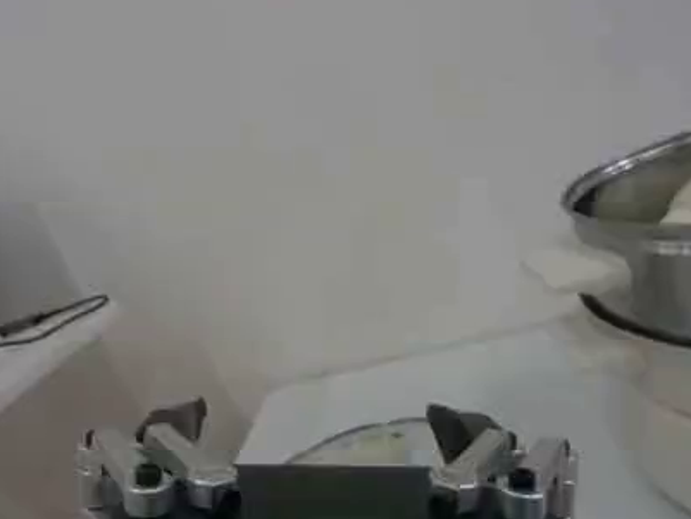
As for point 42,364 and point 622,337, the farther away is point 42,364.
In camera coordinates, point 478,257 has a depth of 29.5 inches.
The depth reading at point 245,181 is 30.0 inches.
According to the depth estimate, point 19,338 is 25.3 inches from the camera.
